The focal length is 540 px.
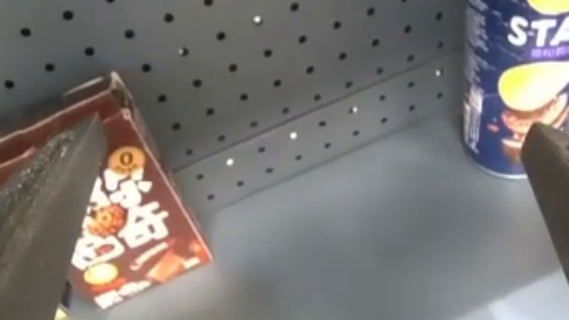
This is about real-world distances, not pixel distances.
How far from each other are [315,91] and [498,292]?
178 mm

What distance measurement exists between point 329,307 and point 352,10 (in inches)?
7.59

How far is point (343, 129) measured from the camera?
42.0 centimetres

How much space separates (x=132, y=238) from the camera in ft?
1.144

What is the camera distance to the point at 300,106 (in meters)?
0.390

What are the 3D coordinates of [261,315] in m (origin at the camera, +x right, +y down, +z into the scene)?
(-0.015, 0.102, 0.354)

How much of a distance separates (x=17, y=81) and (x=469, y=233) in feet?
0.978

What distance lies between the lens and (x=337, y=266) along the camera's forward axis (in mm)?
369

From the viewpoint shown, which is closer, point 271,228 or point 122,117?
point 122,117

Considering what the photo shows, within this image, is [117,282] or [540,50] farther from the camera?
[117,282]

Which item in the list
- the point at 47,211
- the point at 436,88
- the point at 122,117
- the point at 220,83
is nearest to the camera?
the point at 47,211

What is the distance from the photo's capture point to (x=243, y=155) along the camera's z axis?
0.401m

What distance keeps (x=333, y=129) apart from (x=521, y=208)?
0.143 metres

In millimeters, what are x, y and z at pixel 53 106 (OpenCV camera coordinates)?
(-131, -31, 304)

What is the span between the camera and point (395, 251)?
14.51 inches

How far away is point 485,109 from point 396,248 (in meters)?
0.109

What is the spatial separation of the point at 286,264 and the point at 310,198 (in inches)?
2.35

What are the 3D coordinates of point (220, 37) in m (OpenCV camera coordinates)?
(-0.040, -0.076, 0.335)

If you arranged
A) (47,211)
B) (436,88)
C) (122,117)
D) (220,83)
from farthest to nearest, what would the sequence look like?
(436,88) > (220,83) > (122,117) > (47,211)

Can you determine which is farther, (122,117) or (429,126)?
(429,126)

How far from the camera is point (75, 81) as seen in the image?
12.45 inches

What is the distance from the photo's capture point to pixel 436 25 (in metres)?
0.387

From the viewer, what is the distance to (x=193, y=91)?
1.154 feet
